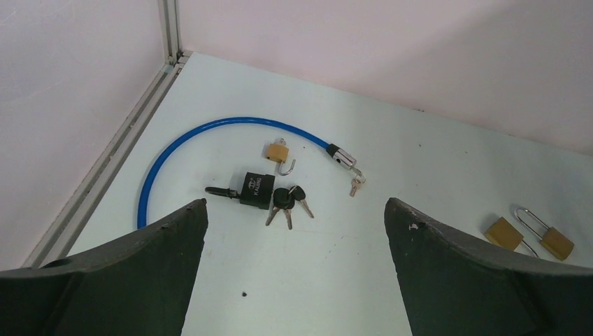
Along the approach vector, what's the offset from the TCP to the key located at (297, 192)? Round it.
21 centimeters

